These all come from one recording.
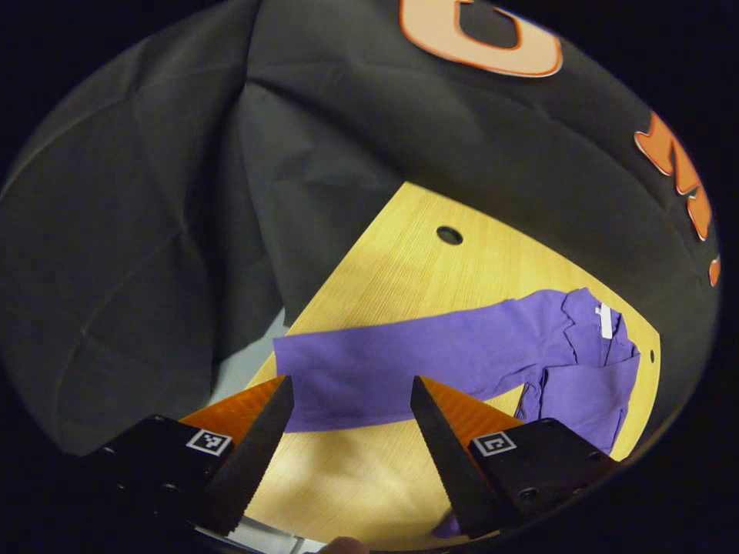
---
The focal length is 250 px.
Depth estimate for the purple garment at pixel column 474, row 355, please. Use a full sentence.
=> The camera depth at the purple garment at pixel column 474, row 355 is 12.6 inches.
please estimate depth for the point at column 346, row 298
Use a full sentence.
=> The distance between the lens and the point at column 346, row 298 is 14.3 inches.
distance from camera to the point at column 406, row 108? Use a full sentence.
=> The distance between the lens and the point at column 406, row 108 is 14.3 inches.
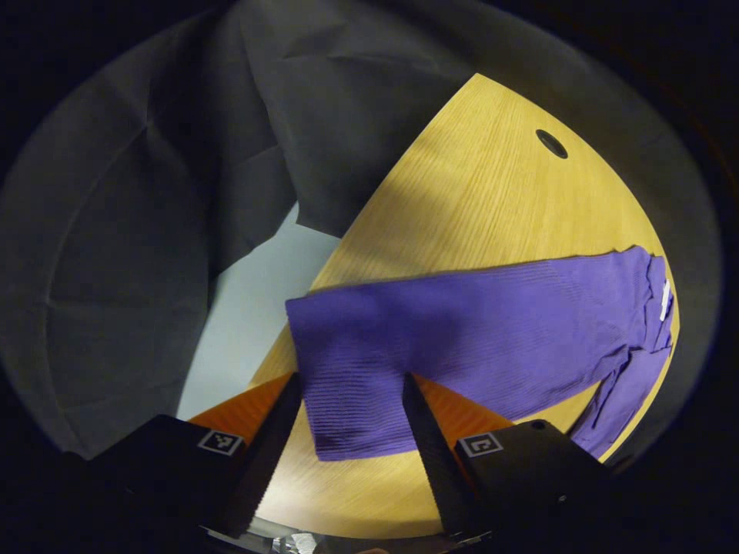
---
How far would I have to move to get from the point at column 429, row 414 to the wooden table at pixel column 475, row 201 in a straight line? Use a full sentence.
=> The segment joining the point at column 429, row 414 and the wooden table at pixel column 475, row 201 has a length of 6.5 inches.
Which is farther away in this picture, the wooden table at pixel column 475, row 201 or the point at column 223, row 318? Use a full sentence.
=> In this photo, of the wooden table at pixel column 475, row 201 and the point at column 223, row 318, the more distant one is the point at column 223, row 318.
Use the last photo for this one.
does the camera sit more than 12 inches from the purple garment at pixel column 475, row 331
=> nope
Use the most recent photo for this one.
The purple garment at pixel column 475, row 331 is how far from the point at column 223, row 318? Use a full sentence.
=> Taking depth into account, the point at column 223, row 318 and the purple garment at pixel column 475, row 331 are 37.9 inches apart.
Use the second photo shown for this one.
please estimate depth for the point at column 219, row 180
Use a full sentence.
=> Judging by eye, the point at column 219, row 180 is 20.2 inches from the camera.
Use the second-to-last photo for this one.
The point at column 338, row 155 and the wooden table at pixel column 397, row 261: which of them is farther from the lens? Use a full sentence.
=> Ranking the point at column 338, row 155 and the wooden table at pixel column 397, row 261 by depth, the farther comes out as the point at column 338, row 155.
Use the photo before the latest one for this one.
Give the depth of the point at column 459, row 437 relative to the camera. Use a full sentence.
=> The point at column 459, row 437 has a depth from the camera of 3.0 inches.
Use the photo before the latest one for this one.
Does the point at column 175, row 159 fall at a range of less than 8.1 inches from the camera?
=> nope
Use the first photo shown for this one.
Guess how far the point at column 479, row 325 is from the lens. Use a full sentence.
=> The depth of the point at column 479, row 325 is 13.9 inches.
